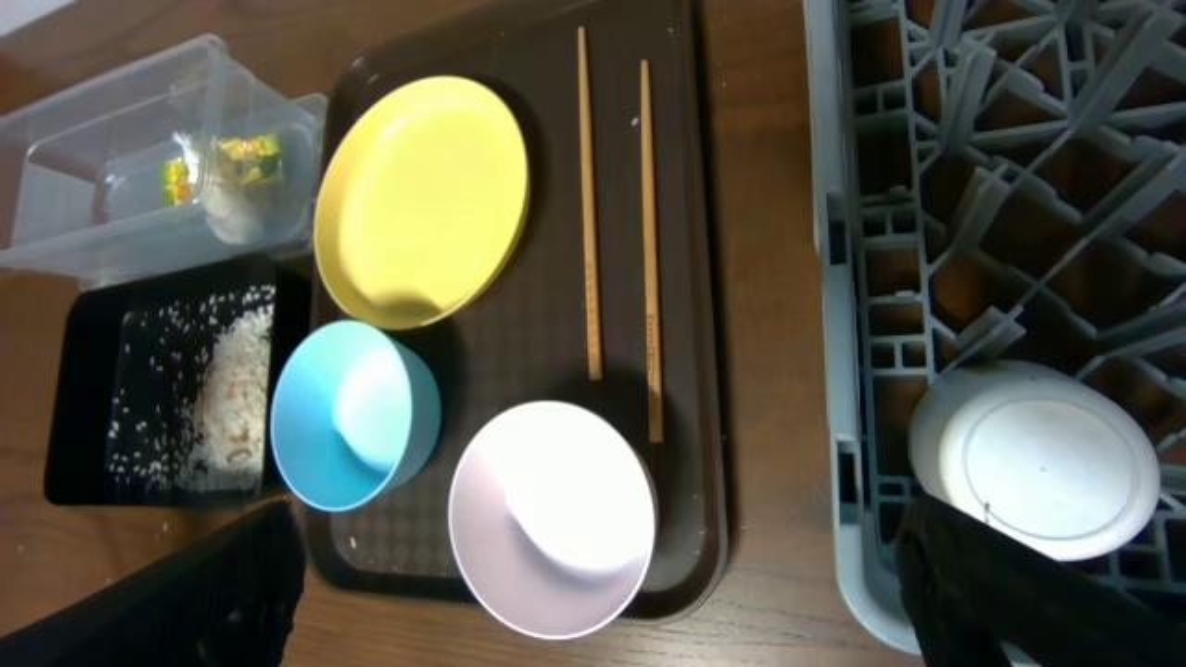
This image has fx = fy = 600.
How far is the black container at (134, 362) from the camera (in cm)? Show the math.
Real span: about 20.1 cm
Opposite edges: (162, 505), (195, 270)
Span in the image = sqrt((195 - 162)^2 + (505 - 270)^2) = 237 px
Distance from the camera = focal length * real span / span in the image = 600 * 20.1 / 237 = 50.9 cm
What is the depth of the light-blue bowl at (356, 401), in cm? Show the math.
Real span: about 12.1 cm
Opposite edges: (273, 453), (428, 369)
Span in the image = sqrt((428 - 273)^2 + (453 - 369)^2) = 176 px
Distance from the camera = focal length * real span / span in the image = 600 * 12.1 / 176 = 41.2 cm
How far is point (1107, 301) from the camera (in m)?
0.263
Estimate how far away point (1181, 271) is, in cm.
24.9
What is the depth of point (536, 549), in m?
0.355
